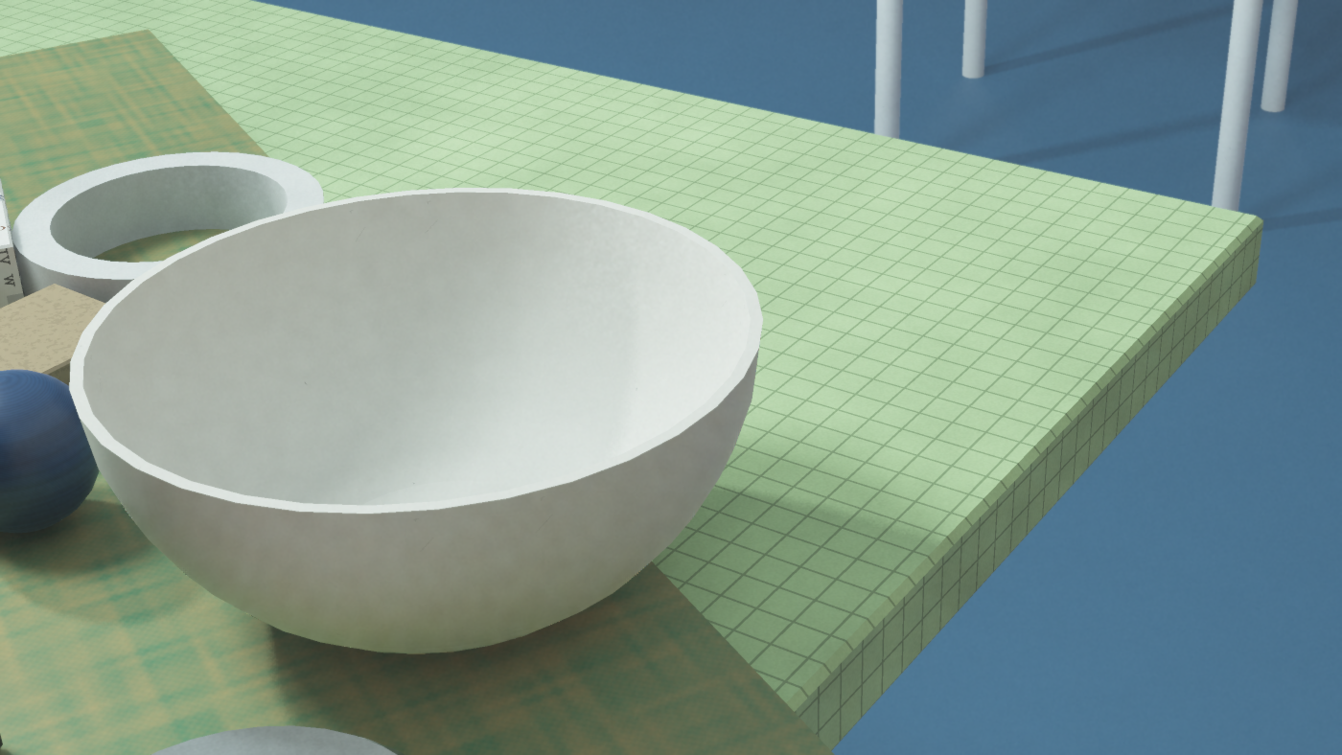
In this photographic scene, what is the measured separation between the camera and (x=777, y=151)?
737 millimetres

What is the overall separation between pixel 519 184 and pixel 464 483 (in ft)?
0.70

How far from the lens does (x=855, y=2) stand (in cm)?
284.5

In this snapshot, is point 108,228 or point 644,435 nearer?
point 644,435

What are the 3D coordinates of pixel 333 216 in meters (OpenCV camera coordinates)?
(-0.092, -0.044, 0.535)

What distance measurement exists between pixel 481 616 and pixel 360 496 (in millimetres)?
106

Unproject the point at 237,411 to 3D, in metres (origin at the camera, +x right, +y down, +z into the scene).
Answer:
(-0.114, 0.009, 0.520)

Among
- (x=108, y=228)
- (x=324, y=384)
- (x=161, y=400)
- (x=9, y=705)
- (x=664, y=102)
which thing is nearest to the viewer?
(x=9, y=705)

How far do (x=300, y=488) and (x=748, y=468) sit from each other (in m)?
0.12

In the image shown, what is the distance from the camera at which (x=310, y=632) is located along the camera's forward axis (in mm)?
440

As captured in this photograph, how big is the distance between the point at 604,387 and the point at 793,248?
151 millimetres

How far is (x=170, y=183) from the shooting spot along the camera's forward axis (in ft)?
2.23

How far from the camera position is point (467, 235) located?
0.54 m

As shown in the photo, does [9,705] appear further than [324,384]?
No

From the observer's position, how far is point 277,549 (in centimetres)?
41.0

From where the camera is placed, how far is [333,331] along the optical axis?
21.28 inches

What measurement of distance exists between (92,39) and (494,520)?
0.54 metres

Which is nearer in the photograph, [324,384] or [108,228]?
[324,384]

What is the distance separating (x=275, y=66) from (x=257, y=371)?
33.9 centimetres

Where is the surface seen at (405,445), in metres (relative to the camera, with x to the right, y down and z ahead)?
(-0.072, 0.018, 0.539)

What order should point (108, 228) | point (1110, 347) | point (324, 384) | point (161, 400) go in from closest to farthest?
1. point (161, 400)
2. point (324, 384)
3. point (1110, 347)
4. point (108, 228)

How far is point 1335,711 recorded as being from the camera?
1.43 metres

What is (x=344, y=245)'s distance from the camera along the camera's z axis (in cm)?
53.9
